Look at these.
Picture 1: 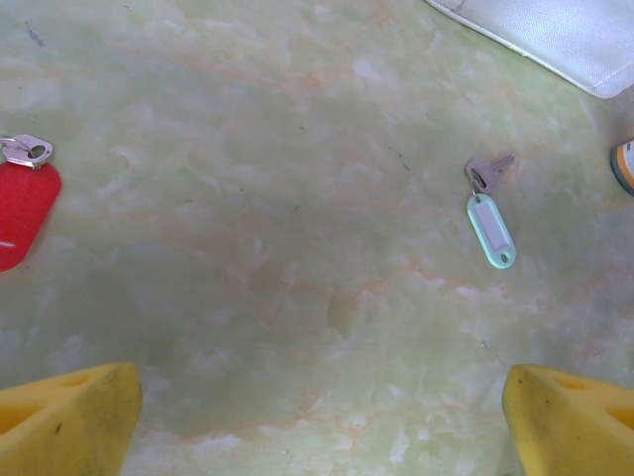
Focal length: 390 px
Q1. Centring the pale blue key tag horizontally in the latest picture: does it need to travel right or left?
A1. left

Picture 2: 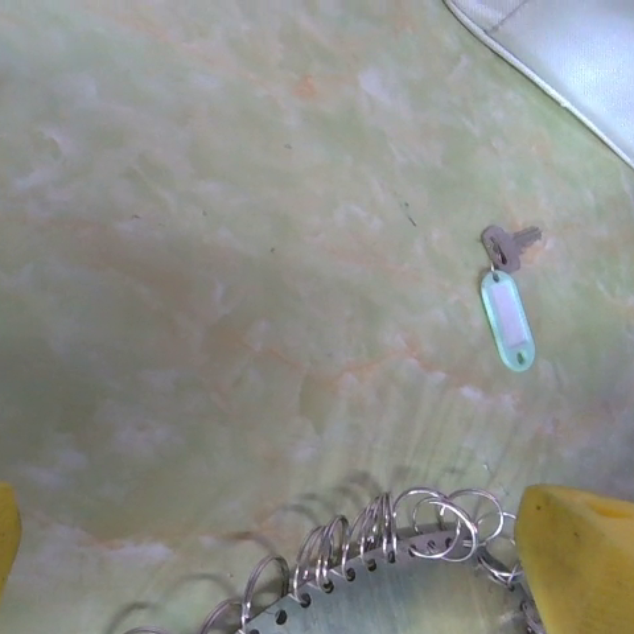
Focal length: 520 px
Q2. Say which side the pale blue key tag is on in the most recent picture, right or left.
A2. right

